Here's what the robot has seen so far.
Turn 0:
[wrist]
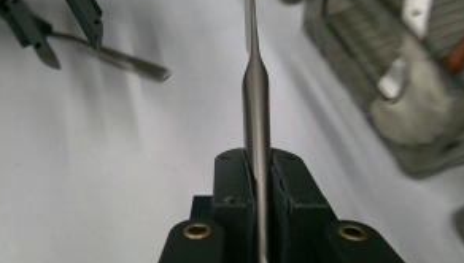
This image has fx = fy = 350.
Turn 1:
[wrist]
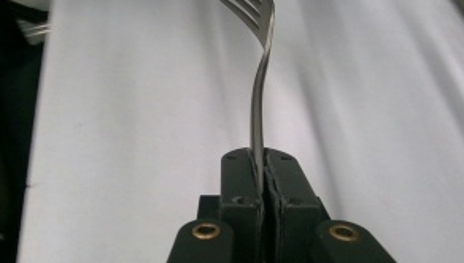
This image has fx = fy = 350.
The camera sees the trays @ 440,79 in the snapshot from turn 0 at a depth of 5.9 inches.
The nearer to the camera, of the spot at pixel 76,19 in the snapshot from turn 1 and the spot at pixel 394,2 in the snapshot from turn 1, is the spot at pixel 394,2 in the snapshot from turn 1.
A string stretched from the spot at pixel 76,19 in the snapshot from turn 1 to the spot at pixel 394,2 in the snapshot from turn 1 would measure 8.6 inches.
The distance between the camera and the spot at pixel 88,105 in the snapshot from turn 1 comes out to 8.5 inches.
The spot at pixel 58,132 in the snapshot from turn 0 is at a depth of 9.8 inches.
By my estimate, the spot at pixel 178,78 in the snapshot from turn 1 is 8.4 inches from the camera.
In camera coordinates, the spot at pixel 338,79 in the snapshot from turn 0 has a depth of 9.6 inches.
